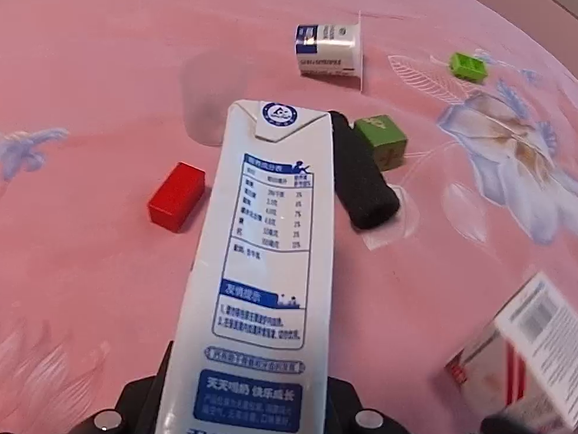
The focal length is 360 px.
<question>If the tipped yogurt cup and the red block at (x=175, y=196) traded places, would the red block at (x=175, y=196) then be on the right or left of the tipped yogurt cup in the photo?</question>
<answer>right</answer>
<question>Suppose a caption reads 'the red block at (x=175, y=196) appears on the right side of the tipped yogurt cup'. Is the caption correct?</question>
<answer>no</answer>
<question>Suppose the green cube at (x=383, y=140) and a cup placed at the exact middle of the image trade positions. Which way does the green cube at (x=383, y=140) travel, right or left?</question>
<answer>left</answer>
